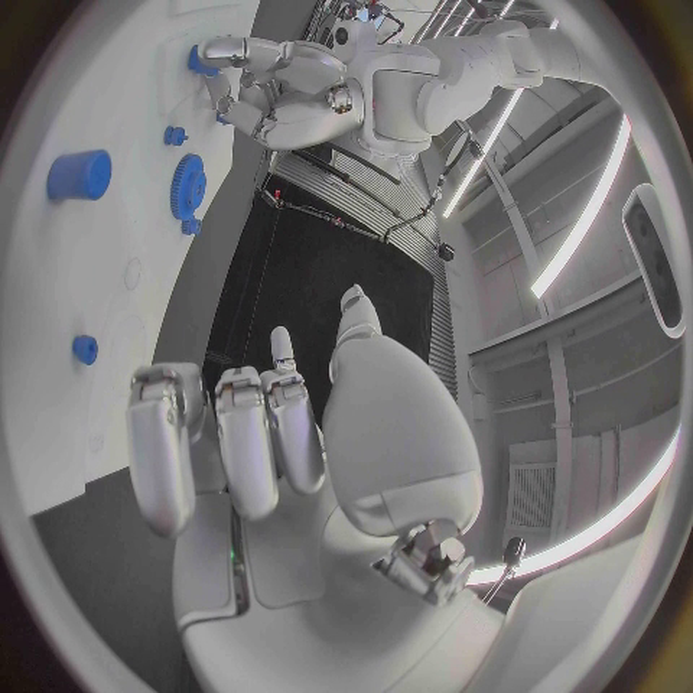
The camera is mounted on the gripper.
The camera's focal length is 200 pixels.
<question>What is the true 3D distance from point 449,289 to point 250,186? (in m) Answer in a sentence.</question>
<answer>The segment joining point 449,289 and point 250,186 has a length of 2.07 m.</answer>
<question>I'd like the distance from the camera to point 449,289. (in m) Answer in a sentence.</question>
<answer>The distance between the camera and point 449,289 comes out to 1.92 m.</answer>
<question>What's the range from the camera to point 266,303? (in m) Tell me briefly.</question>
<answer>Point 266,303 lies at roughly 0.87 m from the camera.</answer>
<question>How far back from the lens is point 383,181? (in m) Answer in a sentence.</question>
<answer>From where the picture was taken, point 383,181 is about 1.61 m away.</answer>
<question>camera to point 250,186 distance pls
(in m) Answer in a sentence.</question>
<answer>Relative to the camera, point 250,186 sits at a depth of 0.49 m.</answer>
